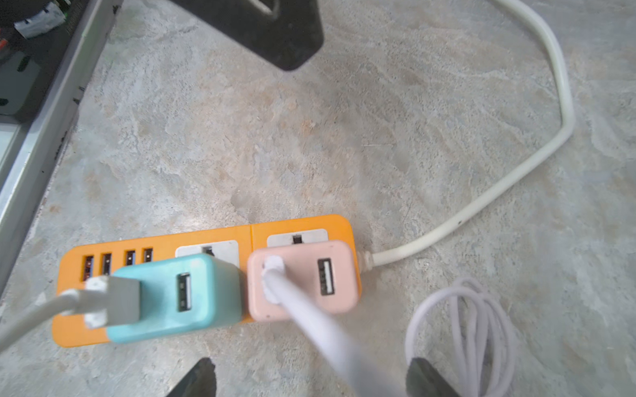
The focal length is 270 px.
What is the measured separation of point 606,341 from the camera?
16.9 centimetres

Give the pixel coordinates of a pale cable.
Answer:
(311, 327)

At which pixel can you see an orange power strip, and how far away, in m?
[76,327], 0.132 m

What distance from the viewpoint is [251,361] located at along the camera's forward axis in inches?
6.16

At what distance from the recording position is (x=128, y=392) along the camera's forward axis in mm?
148

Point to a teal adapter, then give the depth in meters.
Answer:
(177, 297), 0.099 meters

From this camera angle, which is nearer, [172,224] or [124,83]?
[172,224]

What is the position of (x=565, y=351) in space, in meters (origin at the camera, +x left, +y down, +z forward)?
(-0.151, 0.087, 0.166)

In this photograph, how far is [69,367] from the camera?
0.495ft

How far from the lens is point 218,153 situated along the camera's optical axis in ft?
0.684

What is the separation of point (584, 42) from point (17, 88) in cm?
48.6

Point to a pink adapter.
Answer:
[303,280]

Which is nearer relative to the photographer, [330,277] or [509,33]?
[330,277]

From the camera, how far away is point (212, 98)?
0.749 ft

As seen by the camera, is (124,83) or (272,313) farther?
(124,83)

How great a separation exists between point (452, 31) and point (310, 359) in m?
0.290

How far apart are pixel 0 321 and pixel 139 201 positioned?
10.3 centimetres

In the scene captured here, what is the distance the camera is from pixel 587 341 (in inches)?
6.64

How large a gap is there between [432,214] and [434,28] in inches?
6.95

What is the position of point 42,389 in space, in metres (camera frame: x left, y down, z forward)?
(0.159, 0.102, 0.146)

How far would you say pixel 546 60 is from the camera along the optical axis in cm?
25.6
